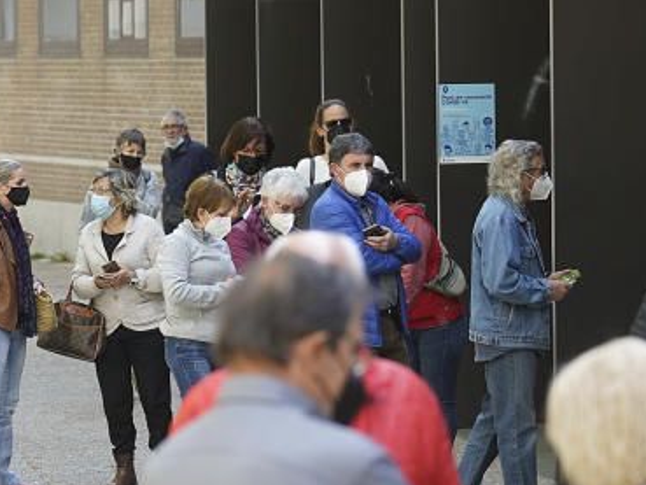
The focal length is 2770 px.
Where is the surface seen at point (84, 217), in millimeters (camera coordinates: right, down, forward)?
(-1339, -138, 15530)

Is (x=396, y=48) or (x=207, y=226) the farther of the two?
(x=396, y=48)

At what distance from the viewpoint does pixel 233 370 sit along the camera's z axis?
4858 mm

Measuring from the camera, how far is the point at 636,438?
4.55m

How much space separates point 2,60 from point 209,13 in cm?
1133

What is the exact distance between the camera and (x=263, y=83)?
73.1 ft

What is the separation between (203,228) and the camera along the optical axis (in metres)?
13.2

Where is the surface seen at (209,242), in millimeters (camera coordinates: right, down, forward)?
(-549, 0, 13336)

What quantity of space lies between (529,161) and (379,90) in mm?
7652

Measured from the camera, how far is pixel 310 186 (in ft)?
47.8

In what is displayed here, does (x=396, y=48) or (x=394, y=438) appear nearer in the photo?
(x=394, y=438)

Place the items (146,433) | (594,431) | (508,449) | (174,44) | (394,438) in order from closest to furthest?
(594,431), (394,438), (508,449), (146,433), (174,44)

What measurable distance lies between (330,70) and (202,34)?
9917mm

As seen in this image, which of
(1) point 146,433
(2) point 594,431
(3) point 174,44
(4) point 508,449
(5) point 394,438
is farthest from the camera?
(3) point 174,44

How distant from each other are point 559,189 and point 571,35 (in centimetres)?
79

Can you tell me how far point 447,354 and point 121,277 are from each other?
1.71 m

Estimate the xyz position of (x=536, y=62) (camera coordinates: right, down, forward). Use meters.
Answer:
(1.24, -1.05, 16.10)

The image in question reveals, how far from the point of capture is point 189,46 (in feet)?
97.4

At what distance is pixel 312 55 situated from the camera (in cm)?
2248

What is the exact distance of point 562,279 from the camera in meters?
12.7

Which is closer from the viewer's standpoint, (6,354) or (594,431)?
(594,431)

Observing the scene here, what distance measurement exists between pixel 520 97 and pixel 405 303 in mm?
3434

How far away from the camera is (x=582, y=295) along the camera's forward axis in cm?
1420
